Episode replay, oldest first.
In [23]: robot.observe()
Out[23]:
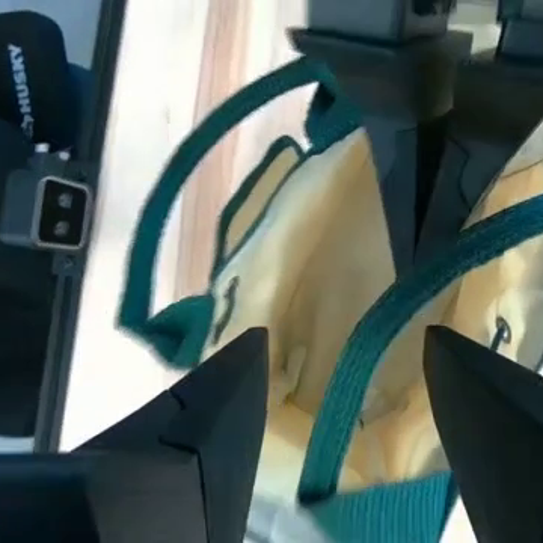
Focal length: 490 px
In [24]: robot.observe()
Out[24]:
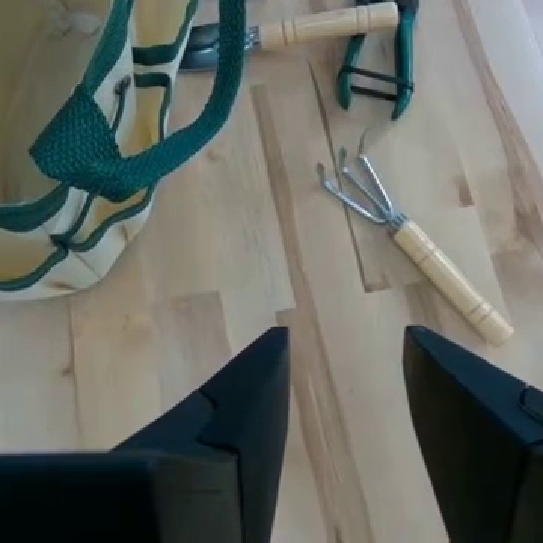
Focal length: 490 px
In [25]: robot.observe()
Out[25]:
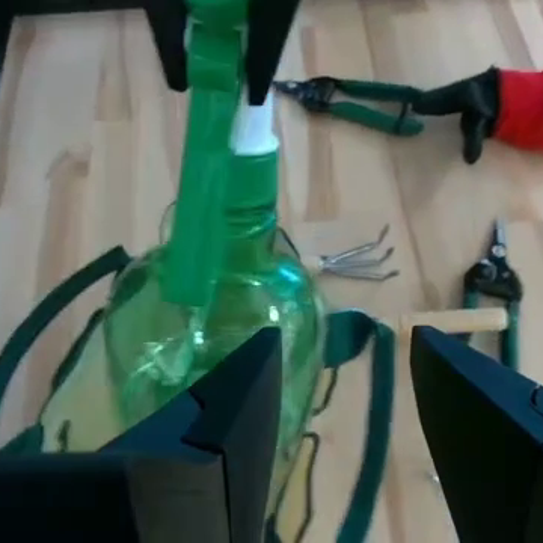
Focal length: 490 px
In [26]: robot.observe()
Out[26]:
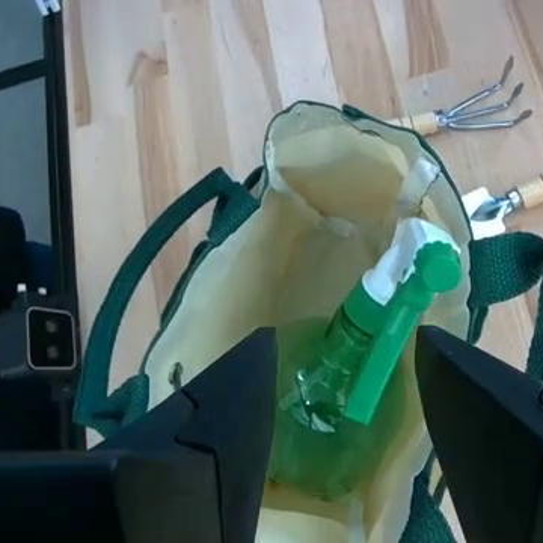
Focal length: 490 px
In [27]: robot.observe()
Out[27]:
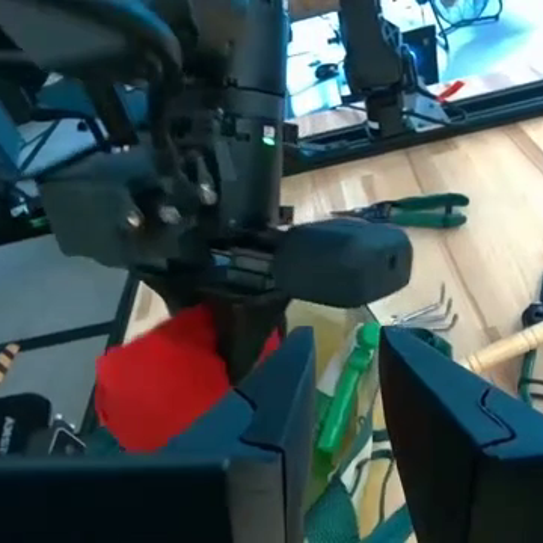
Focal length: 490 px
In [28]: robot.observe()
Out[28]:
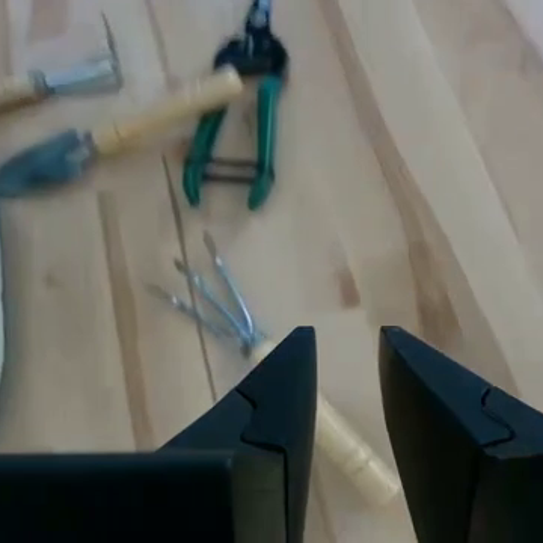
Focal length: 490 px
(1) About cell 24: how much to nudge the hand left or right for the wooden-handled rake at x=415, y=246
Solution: 5.5 cm right to line up with the wooden-handled rake at x=415, y=246.
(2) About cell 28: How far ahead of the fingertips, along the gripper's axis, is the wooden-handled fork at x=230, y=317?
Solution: Close to 14.1 cm.
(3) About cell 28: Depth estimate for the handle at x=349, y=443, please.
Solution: I'd say 22.4 cm.
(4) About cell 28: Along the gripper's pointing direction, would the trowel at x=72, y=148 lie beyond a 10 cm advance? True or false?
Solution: true
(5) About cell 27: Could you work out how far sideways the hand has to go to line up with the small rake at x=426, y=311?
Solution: Approximately 10.3 cm right.
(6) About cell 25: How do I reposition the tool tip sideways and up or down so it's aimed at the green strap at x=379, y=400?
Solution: 2.3 cm right and 8.7 cm down, then it's aligned.
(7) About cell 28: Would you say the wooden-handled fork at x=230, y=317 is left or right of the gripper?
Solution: Should be left.
